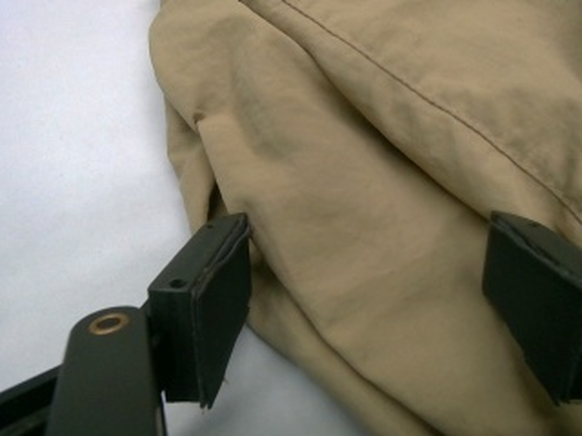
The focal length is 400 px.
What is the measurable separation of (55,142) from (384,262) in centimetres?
11.5

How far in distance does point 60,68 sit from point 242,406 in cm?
13.8

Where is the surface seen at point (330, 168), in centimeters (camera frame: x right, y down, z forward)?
(1.0, -1.2, 9.6)

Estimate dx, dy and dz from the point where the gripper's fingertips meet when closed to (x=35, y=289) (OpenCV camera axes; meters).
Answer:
(-0.089, 0.012, 0.001)

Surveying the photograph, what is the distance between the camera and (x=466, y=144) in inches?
3.56

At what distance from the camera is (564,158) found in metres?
0.09

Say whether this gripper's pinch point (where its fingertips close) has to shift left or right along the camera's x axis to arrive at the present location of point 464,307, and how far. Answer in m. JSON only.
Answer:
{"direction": "right", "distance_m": 0.019}

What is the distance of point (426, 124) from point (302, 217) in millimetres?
38

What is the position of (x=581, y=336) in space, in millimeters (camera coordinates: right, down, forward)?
(47, 19, 59)

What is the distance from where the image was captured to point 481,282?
8.8 centimetres

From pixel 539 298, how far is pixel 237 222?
0.202 ft

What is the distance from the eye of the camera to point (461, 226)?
9.3 cm

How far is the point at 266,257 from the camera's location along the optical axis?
0.09 meters

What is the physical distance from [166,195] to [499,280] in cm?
9.5

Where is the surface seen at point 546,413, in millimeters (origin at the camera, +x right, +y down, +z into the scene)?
(52, 40, 74)

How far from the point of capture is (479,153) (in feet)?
0.29

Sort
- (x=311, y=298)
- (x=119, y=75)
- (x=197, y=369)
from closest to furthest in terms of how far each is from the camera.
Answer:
(x=197, y=369)
(x=311, y=298)
(x=119, y=75)

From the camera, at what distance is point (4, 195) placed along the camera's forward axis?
0.422 ft

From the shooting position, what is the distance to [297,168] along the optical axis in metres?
0.10

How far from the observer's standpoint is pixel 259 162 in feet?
0.32

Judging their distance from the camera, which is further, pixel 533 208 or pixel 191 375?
pixel 533 208

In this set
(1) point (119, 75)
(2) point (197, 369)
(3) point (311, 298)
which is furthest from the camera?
(1) point (119, 75)

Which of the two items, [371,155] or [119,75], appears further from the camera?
[119,75]

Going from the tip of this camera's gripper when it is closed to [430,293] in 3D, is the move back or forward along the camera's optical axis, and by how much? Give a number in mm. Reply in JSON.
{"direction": "back", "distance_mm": 25}

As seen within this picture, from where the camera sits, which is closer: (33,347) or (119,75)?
(33,347)

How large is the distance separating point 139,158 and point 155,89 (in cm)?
3.0

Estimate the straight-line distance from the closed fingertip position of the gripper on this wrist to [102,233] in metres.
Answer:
0.07
